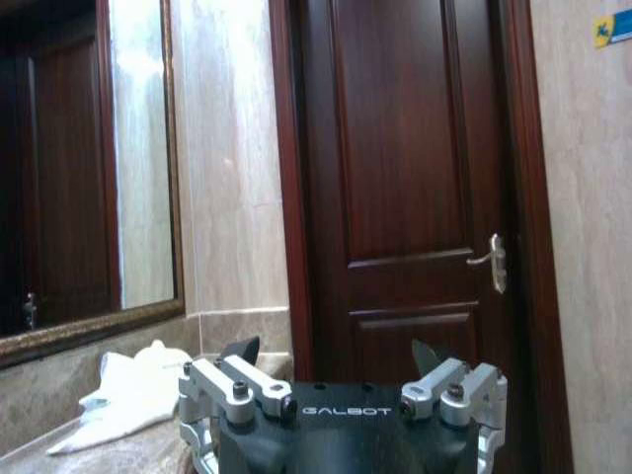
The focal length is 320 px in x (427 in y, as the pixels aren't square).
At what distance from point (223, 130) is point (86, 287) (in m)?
0.90

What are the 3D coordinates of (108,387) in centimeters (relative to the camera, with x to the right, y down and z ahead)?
(-51.4, 26.8, 78.4)

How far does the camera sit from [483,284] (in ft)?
3.62

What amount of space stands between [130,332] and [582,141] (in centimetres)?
138.8

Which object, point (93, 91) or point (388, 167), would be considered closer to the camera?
point (388, 167)

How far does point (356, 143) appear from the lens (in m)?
1.23

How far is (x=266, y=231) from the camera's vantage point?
3.952 ft

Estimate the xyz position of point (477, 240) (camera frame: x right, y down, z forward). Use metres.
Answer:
(0.541, 0.000, 1.111)

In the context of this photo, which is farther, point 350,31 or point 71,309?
point 71,309

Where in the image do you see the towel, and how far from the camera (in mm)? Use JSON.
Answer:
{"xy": [122, 394], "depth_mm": 772}

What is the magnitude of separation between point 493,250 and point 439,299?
0.21 meters

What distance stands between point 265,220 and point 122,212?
2.083 ft

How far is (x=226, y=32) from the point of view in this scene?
1268mm

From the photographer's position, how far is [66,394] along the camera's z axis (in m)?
0.76

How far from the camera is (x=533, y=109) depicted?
97.3 centimetres

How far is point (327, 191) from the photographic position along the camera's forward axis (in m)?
1.25

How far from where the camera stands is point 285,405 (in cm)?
13.2

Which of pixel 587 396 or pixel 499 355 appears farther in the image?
pixel 499 355
